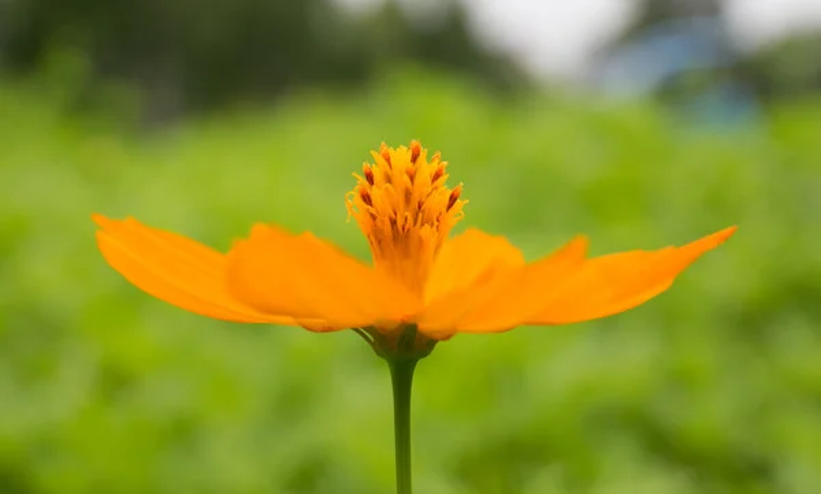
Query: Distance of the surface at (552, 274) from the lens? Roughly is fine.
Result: 12cm.
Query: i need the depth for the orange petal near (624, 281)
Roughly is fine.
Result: 13cm.
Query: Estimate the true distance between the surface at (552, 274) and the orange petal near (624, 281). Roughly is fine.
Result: 1cm.
